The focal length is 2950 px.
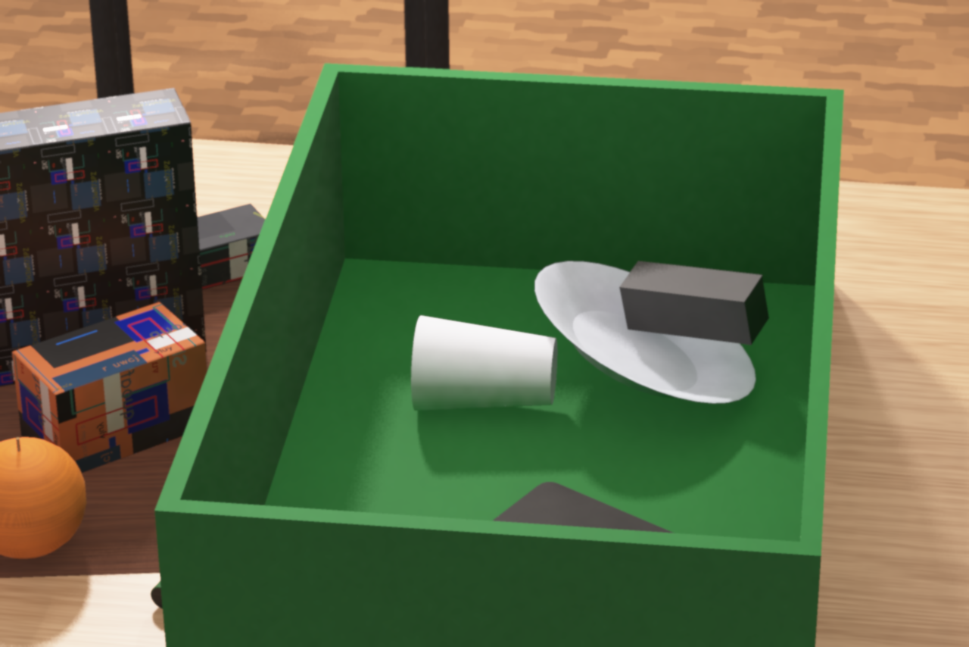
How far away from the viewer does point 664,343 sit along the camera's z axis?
2.23m

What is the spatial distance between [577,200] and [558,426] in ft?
0.76

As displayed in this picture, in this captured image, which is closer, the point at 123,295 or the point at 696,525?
the point at 696,525

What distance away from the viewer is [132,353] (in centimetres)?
211.0

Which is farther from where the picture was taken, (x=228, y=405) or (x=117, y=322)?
(x=117, y=322)

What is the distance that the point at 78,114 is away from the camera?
2155mm

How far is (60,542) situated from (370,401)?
286 mm

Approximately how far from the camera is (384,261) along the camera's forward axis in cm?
235.7

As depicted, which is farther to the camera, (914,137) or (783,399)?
(914,137)

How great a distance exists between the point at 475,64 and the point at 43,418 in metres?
1.99

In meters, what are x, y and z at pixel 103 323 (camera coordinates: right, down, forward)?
(-0.277, 0.000, 2.145)

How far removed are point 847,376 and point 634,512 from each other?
245 mm

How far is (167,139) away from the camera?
2.14 metres

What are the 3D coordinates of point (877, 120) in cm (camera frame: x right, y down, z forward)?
(51.5, -26.6, 387.6)

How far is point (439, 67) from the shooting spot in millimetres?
3407

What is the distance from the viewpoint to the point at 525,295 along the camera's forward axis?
2.31 meters

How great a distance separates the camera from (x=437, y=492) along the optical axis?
2.08m
